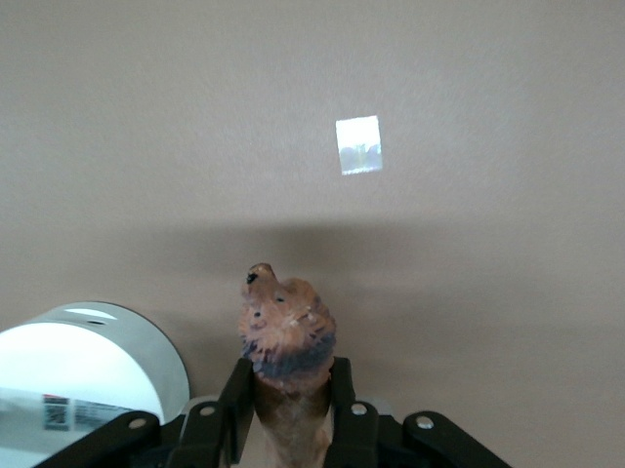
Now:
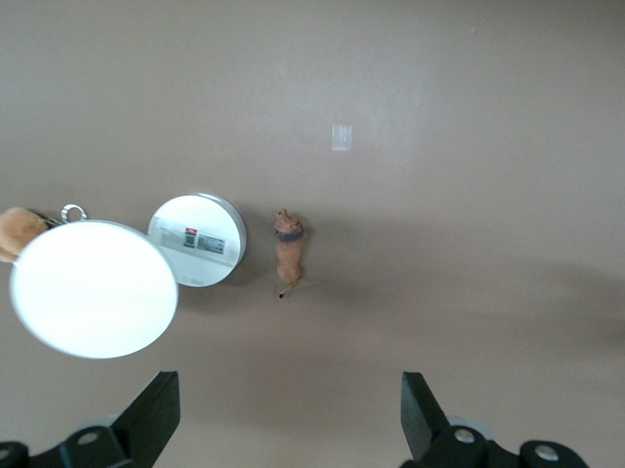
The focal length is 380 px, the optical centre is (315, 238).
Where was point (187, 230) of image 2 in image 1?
[48, 397]
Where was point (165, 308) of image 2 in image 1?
out of view
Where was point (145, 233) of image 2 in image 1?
out of view
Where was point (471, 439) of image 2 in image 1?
on the gripper
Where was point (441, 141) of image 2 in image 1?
[576, 124]
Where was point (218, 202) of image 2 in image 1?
[104, 325]
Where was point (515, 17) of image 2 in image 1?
out of view
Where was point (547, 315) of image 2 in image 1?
out of view
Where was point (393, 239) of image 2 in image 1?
[495, 343]
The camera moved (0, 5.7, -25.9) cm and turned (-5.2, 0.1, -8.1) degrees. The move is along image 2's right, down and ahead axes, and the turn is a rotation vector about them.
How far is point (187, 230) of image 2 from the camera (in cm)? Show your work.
In image 1: (48, 397)
Lens distortion: small
Without the rotation = (48, 397) rotated by (5.2, -0.1, 8.1) degrees = (38, 321)
Shift in x = 38 − 187 = -149 px
Pixels from centre = 38 − 315 = -277 px
Depth = (focal length × move right − pixels from centre × move ahead) / shift = (380 × 0 − (-277) × (-25.9)) / (-149) = (0 − 7174.3) / (-149) = -7174.3 / (-149) = 48.1 cm
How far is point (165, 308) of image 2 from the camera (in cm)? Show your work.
In image 1: out of view, so can't triangulate
Depth ≈ 30.5 cm
